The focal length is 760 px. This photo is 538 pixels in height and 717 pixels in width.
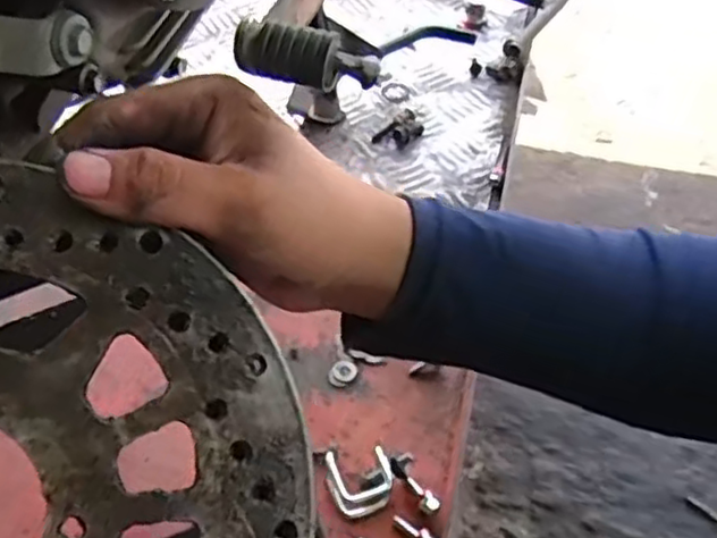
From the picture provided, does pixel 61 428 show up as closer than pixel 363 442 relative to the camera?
Yes

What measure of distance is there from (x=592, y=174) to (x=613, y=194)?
46 mm

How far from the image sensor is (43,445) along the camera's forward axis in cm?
22.6

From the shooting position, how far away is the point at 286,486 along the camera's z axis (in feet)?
0.785

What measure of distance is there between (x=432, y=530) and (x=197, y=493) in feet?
0.695

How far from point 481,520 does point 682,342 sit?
1.925ft

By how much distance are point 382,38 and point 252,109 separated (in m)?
0.466

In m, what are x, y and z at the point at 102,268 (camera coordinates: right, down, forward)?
(-0.082, 0.000, 0.241)

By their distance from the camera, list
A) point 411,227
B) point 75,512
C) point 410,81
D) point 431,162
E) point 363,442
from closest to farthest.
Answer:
point 75,512, point 411,227, point 363,442, point 431,162, point 410,81

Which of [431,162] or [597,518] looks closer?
[431,162]

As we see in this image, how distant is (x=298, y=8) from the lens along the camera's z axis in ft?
0.944

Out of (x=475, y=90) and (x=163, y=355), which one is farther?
(x=475, y=90)

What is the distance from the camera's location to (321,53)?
244mm

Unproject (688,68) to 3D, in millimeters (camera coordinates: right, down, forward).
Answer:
(679, -415, 1580)

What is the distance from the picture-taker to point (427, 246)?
0.301 m

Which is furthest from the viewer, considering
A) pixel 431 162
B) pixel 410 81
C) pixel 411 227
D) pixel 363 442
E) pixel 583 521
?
pixel 583 521

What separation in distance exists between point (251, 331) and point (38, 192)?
82 millimetres

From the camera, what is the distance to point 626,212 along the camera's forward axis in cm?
113.5

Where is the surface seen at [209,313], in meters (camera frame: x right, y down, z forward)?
(-0.048, 0.014, 0.245)

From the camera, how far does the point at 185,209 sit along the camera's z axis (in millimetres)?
242

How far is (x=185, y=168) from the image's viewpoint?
24.0 centimetres

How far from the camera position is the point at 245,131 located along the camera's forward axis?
266 mm

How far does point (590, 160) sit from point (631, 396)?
914 mm
